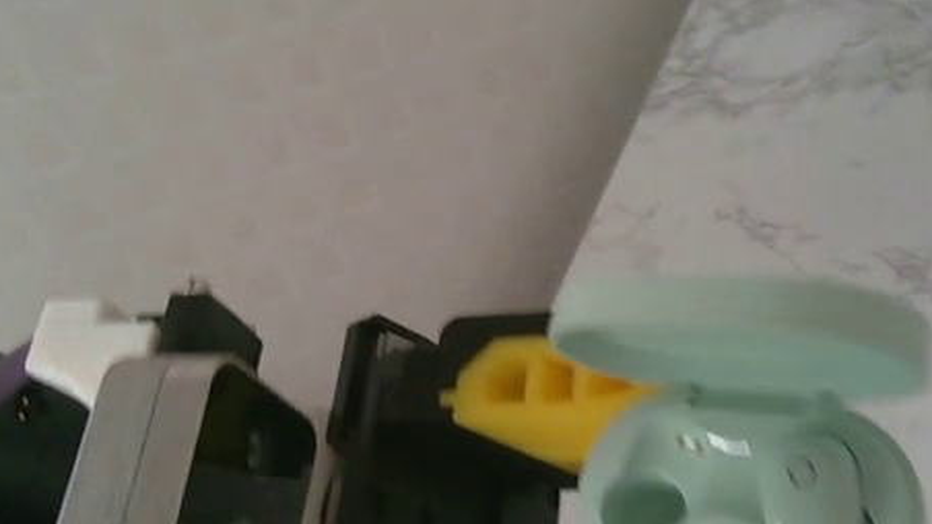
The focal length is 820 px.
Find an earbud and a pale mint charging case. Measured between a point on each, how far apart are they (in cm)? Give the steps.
Earbud: at (813, 510), depth ≈ 12.7 cm
Pale mint charging case: at (757, 357), depth ≈ 12.8 cm
Gap across the image ≈ 2.5 cm
Depth gap = 12.8 − 12.7 = 0.1 cm
Total distance = √(gap across the image² + depth gap²) = √(2.5² + 0.1²) = 2.5 cm
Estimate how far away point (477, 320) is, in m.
0.183
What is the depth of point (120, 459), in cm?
13.3
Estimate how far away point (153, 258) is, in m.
0.618
